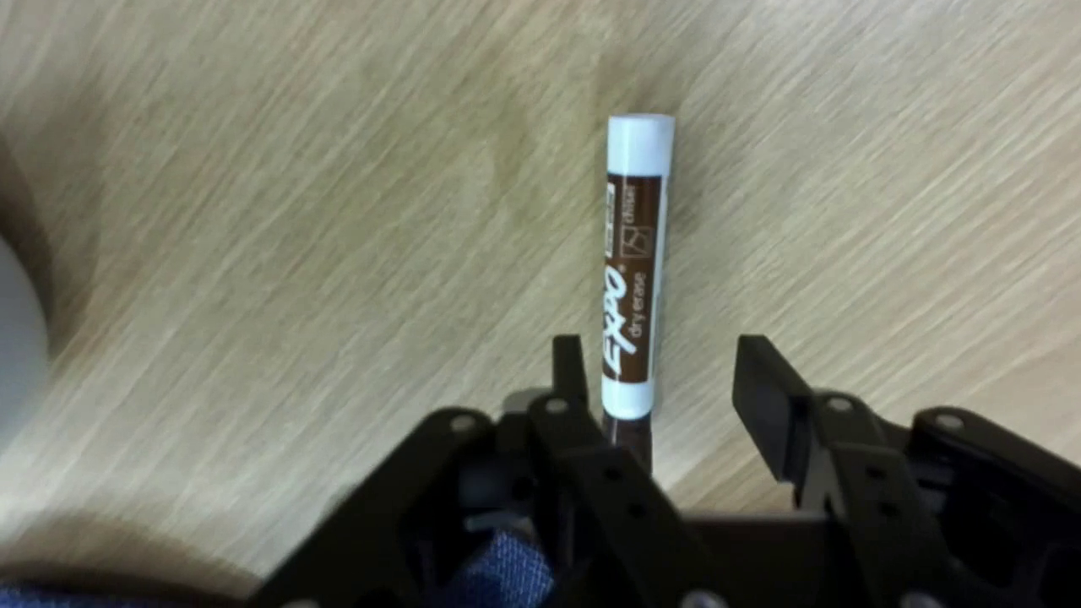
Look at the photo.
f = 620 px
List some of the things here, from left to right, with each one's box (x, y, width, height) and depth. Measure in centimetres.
- white round object: [0, 239, 49, 200]; 17.8 cm
- brown dry erase marker: [601, 114, 73, 356]; 17.1 cm

